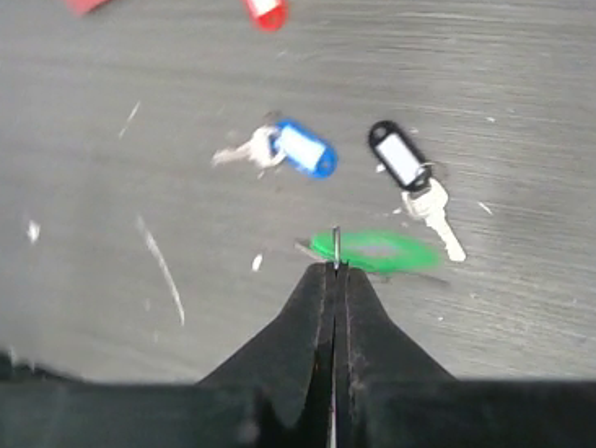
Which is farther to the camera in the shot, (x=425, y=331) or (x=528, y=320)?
(x=425, y=331)

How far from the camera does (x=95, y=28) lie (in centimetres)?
45.8

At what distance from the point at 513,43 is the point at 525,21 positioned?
13 millimetres

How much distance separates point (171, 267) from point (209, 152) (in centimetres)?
8.5

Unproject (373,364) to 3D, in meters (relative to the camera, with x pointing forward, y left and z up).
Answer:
(0.086, -0.010, -0.019)

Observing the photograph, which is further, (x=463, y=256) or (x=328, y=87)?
(x=328, y=87)

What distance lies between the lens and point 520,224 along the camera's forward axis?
354mm

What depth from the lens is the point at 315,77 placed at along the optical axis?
39.5cm

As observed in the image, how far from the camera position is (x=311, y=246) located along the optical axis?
0.405 meters

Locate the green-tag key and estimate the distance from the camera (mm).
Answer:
[378, 251], 388 mm

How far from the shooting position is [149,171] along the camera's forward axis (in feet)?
1.474

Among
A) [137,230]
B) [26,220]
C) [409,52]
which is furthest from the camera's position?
[26,220]

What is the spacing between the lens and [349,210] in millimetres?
393

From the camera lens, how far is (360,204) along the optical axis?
390 mm

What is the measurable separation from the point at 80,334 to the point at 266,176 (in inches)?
7.55

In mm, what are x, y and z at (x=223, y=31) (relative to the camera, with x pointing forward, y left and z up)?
(418, 48, 126)

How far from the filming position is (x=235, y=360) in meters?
0.091

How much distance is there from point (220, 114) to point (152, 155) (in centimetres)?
6.0
